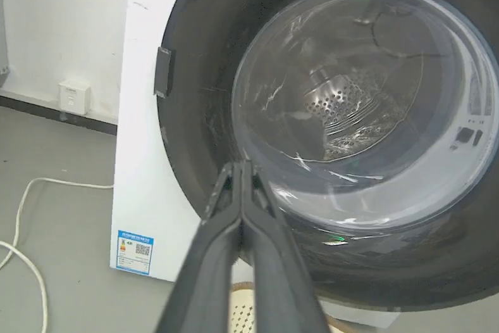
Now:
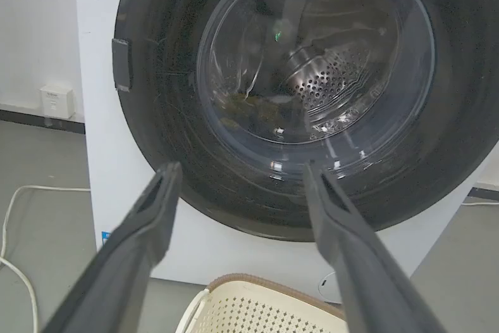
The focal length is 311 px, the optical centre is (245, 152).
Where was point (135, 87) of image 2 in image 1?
[172, 95]
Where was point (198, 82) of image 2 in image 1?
[232, 95]
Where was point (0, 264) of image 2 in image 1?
[12, 254]
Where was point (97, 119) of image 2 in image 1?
[130, 121]
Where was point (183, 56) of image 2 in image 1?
[221, 69]
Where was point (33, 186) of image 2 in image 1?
[46, 179]
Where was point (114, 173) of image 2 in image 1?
[139, 175]
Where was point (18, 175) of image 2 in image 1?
[31, 167]
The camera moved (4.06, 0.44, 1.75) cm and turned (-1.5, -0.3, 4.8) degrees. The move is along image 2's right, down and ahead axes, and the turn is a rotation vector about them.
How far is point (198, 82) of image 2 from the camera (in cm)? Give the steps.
Match in image 1: (232, 95)
Lens distortion: small
Corrected for the turn = (232, 95) rotated by (1.5, 0.3, -4.8) degrees = (228, 88)
Disparity in x = 228 - 198 = 30 px
Pixels from centre = 228 - 245 = -17 px
Depth = (focal length * move right - pixels from centre * move ahead) / disparity = (311 * 4.06 - (-17) * 1.75) / 30 = (1262.66 - (-29.75)) / 30 = 1292.41 / 30 = 43.1 cm
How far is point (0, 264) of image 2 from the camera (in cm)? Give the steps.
Match in image 1: (12, 254)
Lens distortion: too large to triangulate
Depth ≈ 63.4 cm
